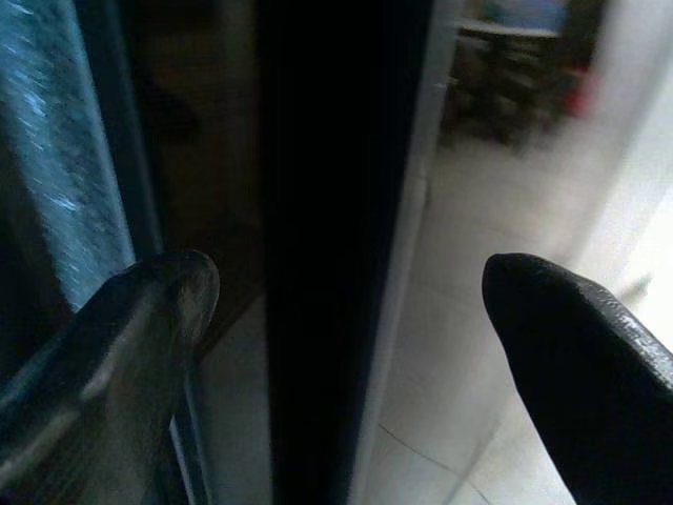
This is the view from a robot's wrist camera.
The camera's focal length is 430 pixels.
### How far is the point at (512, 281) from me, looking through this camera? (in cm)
approx. 8.9 centimeters

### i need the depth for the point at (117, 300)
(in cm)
approx. 6.5 centimeters

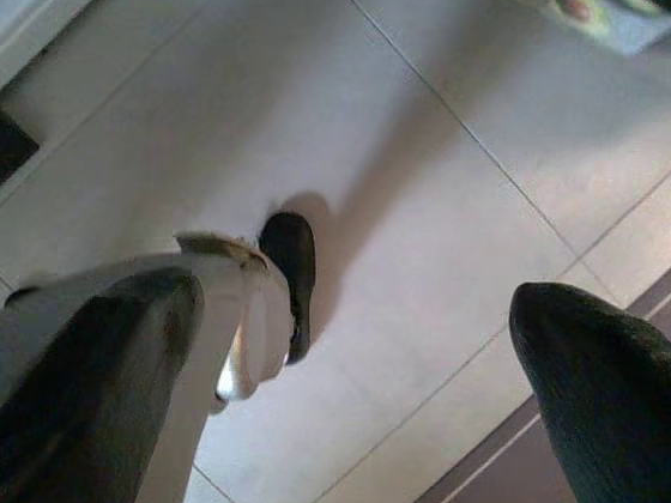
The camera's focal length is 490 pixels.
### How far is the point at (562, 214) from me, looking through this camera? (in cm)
approx. 64.4 centimeters

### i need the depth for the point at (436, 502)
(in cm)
approx. 67.9 centimeters

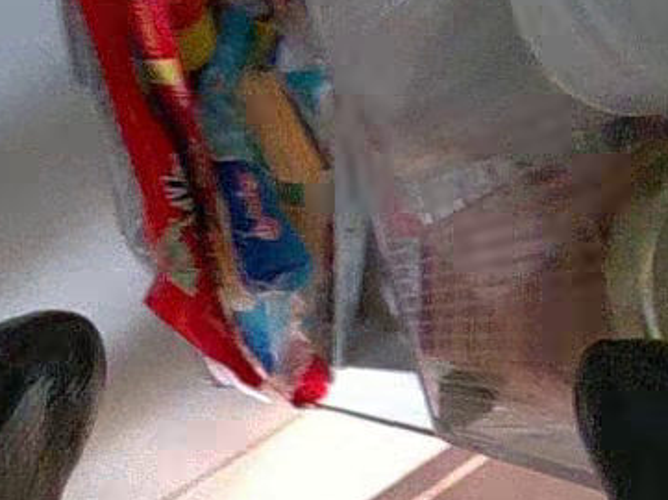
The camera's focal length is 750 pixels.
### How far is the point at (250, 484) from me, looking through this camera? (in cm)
approx. 67.0 centimeters

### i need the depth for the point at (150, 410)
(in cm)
approx. 63.6 centimeters

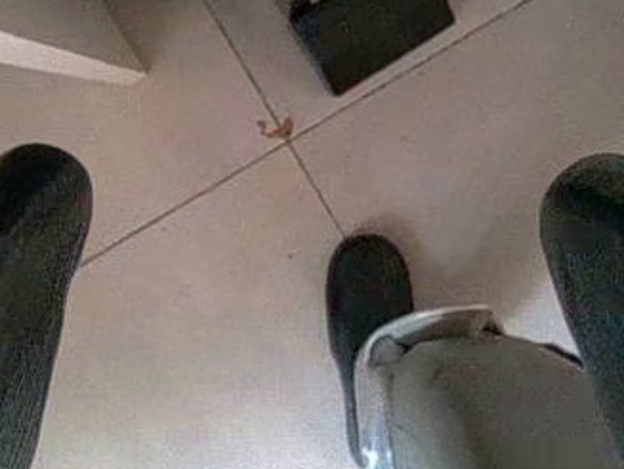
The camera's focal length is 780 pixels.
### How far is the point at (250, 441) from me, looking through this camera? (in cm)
approx. 66.0 centimeters

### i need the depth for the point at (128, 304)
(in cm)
approx. 64.0 centimeters

